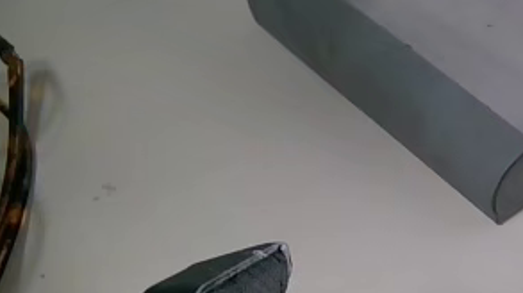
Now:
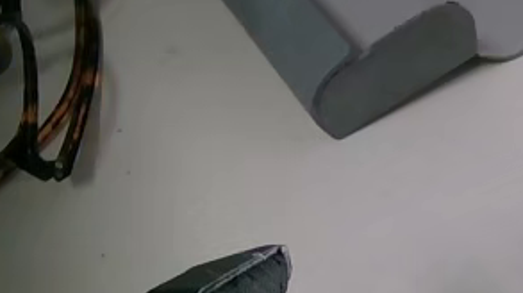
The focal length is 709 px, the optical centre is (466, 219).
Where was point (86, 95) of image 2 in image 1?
[9, 235]
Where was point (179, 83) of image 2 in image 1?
[114, 223]
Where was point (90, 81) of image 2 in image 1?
[15, 219]
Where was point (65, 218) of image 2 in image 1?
out of view
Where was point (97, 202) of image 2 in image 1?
out of view
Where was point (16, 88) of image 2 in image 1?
out of view
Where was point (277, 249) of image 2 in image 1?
on the gripper
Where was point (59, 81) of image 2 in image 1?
out of view
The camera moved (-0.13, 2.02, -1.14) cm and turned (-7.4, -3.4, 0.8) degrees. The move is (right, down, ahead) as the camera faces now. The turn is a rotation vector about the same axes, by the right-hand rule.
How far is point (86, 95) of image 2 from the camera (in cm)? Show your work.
In image 1: (9, 235)
Lens distortion: too large to triangulate
Depth ≈ 23.1 cm
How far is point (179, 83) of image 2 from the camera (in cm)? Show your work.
In image 1: (114, 223)
Lens distortion: small
Without the rotation = (114, 223) rotated by (7.4, 3.4, -0.8) degrees = (162, 137)
Disparity in y = 137 − 83 = 54 px
Pixels from centre = 137 − 219 = -82 px
Depth = (focal length × move down − pixels from centre × move ahead) ÷ disparity = (709 × 2.02 − (-82) × (-1.14)) ÷ 54 = (1432.18 − 93.48) ÷ 54 = 1338.7 ÷ 54 = 24.8 cm
